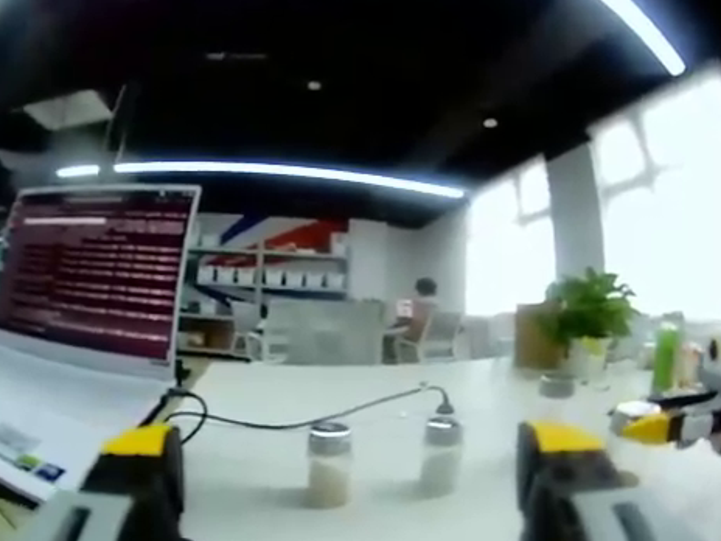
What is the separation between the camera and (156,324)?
0.315 m

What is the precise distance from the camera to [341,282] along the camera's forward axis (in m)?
5.126

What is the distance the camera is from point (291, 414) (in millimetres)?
589

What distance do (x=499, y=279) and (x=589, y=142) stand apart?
1965 millimetres

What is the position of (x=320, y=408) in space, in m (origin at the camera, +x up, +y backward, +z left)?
(-0.296, -0.654, 0.085)

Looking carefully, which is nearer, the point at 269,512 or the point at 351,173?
the point at 269,512

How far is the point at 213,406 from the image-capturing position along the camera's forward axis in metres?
0.575

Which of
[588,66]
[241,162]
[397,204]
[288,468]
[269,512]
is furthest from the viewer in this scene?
[397,204]

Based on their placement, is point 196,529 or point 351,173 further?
point 351,173

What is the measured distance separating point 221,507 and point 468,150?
371.5 centimetres

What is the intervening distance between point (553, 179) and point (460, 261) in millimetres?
1994

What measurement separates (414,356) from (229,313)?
3156 mm

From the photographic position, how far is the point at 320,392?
77.8 centimetres

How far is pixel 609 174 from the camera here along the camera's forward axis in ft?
7.135

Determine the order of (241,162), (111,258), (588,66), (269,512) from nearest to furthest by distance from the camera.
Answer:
(269,512)
(111,258)
(588,66)
(241,162)

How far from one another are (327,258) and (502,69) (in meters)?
3.831

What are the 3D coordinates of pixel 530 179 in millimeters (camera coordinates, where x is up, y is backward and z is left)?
(1052, -3254, -1938)

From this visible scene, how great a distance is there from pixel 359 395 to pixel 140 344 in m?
0.576

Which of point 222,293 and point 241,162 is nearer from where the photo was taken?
point 241,162

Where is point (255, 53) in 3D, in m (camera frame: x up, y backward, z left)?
(1.621, -1.938, 0.761)

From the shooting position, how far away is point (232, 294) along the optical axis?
4761 millimetres

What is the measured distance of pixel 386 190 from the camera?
4.882 metres

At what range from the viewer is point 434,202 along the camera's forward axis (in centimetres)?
501.8
